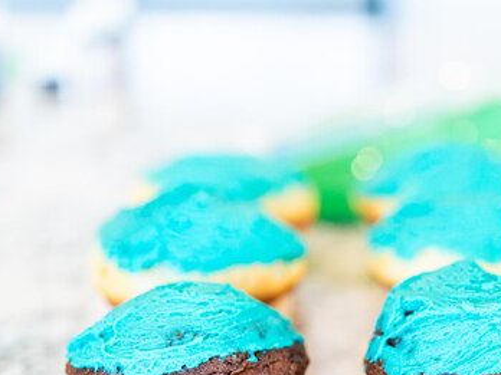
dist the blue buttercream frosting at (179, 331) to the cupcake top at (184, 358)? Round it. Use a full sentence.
In the real scene, the blue buttercream frosting at (179, 331) and the cupcake top at (184, 358) are separated by 1 cm, point to point.

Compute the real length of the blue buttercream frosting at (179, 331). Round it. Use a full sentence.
In the real world, the longest dimension of the blue buttercream frosting at (179, 331) is about 7 cm.

